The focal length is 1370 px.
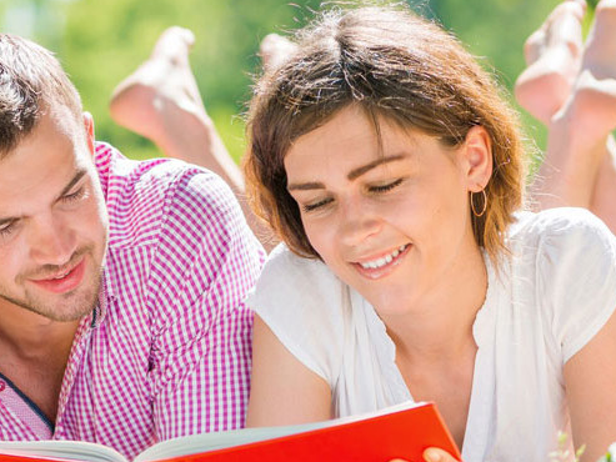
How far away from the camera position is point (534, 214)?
9.79 ft

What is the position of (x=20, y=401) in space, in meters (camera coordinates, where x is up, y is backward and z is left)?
(-0.36, -2.87, 0.61)

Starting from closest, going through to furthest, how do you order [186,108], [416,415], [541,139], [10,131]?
1. [416,415]
2. [10,131]
3. [186,108]
4. [541,139]

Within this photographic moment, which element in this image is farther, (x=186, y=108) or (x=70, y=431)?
(x=186, y=108)

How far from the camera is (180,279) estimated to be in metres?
2.90

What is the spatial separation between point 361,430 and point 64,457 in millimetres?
485

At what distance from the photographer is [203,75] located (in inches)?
1429

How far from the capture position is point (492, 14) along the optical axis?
38099 mm

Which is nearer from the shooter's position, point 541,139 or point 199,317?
point 199,317

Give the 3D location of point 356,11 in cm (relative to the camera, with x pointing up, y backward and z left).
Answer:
(46, -288, -10)

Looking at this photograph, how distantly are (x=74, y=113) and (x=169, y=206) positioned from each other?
0.99ft

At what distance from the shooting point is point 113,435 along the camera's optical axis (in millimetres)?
2913

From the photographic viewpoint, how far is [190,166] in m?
3.05

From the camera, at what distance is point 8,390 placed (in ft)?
9.36

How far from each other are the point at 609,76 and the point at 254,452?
7.13ft

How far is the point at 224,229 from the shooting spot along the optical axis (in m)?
2.97

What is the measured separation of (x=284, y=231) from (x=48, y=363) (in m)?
0.62

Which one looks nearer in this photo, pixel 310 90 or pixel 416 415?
pixel 416 415

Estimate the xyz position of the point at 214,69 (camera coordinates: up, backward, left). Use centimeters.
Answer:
(428, -3618, 247)

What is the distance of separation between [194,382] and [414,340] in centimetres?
48

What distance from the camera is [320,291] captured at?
282 cm

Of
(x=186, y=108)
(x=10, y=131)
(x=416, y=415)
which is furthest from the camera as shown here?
(x=186, y=108)

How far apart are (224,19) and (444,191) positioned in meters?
35.1
